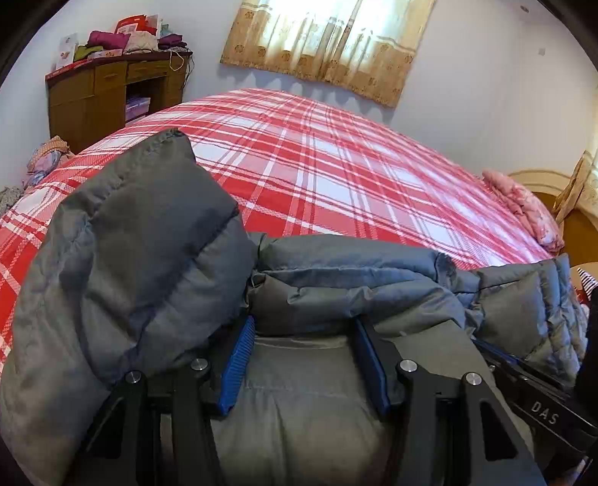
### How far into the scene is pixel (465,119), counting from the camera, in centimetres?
around 150.0 centimetres

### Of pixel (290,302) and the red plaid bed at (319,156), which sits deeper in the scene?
the red plaid bed at (319,156)

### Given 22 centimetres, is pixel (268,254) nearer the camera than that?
yep

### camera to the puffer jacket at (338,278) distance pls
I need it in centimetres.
around 11.3 centimetres

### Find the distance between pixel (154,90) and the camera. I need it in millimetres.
around 1260 millimetres

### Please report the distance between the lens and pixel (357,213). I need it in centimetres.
around 23.6 centimetres

